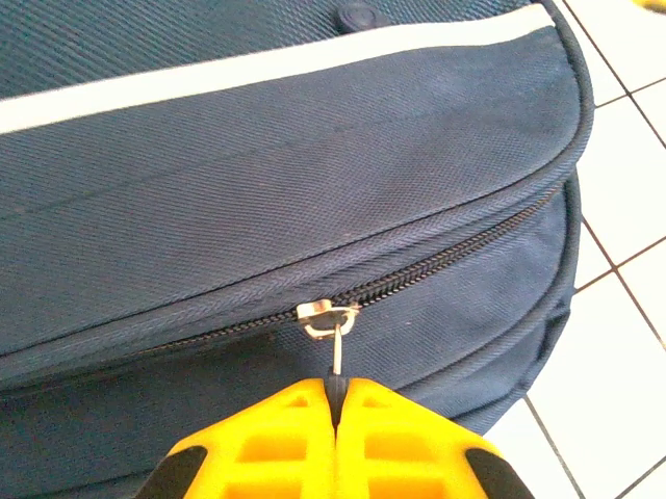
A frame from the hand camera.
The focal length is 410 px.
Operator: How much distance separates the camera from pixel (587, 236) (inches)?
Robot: around 10.1 in
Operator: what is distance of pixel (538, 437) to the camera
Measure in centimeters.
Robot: around 21.5 cm
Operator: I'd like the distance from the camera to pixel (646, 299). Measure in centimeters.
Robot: around 25.3 cm
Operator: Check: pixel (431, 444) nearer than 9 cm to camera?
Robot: yep
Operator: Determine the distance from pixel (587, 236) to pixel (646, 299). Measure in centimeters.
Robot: around 5.3 cm
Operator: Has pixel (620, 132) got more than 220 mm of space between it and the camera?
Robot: yep
